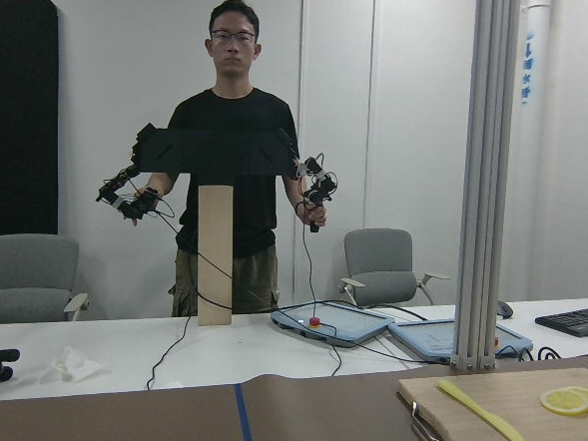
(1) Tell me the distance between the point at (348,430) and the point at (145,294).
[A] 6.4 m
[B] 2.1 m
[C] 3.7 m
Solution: B
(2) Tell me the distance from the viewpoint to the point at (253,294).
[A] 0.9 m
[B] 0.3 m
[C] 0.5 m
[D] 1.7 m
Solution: D
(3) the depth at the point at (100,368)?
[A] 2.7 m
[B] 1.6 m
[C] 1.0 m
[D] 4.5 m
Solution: C
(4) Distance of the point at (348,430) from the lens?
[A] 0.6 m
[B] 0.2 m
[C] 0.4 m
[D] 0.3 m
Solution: A
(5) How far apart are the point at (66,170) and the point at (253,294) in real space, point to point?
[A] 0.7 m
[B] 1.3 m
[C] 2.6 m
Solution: B
